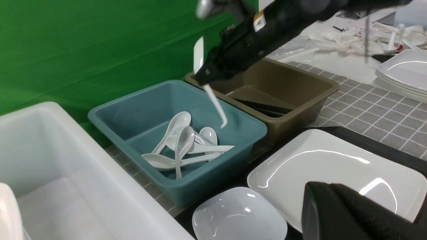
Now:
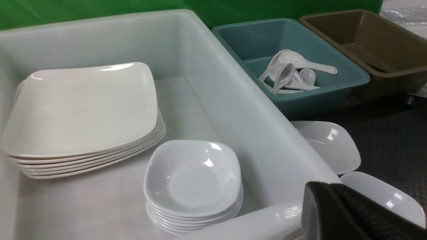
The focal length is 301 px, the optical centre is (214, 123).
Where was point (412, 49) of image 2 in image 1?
[297, 82]
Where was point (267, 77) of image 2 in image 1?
[165, 147]
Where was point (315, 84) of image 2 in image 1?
[218, 142]
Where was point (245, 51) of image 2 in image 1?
[135, 124]
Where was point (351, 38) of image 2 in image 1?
[241, 82]
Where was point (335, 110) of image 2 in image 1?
[246, 167]
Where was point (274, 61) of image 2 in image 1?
[171, 126]
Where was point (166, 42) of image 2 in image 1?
[31, 146]
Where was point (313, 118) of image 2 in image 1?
[225, 184]
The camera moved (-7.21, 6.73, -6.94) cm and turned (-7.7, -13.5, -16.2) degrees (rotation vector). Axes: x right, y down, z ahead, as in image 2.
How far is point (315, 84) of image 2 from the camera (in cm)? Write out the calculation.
Match in image 1: (218, 142)
Lens distortion: small
Corrected for the turn = (218, 142) rotated by (7.7, 13.5, 16.2) degrees = (290, 112)
Shift in y = 112 − 84 = 28 px
Pixels from centre = 112 − 123 = -11 px
Depth = (focal length × move down − pixels from centre × move ahead) / shift = (301 × 6.73 − (-11) × (-6.94)) / 28 = (2025.73 − 76.34) / 28 = 1949.39 / 28 = 69.6 cm
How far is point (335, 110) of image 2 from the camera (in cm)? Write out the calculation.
Match in image 1: (246, 167)
Lens distortion: small
Corrected for the turn = (246, 167) rotated by (7.7, 13.5, 16.2) degrees = (311, 145)
Shift in y = 145 − 110 = 35 px
Pixels from centre = 145 − 123 = 22 px
Depth = (focal length × move down − pixels from centre × move ahead) / shift = (301 × 6.73 − 22 × (-6.94)) / 35 = (2025.73 − (-152.68)) / 35 = 2178.41 / 35 = 62.2 cm
